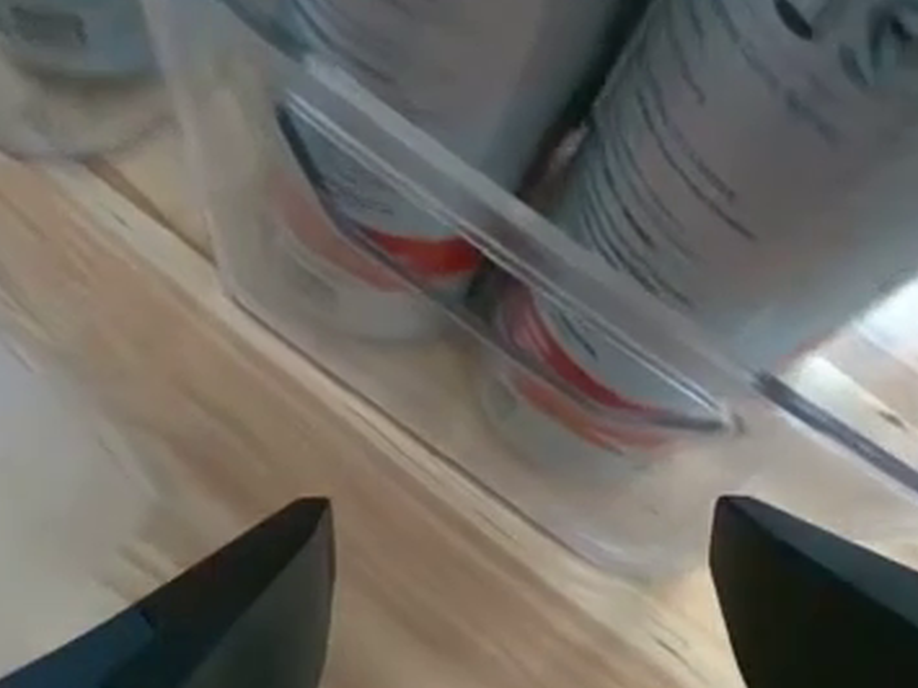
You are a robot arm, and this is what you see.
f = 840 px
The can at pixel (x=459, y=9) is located 3 in from the end effector's fingertips.
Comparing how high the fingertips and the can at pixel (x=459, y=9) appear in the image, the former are lower.
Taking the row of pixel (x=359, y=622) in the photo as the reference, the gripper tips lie above it.
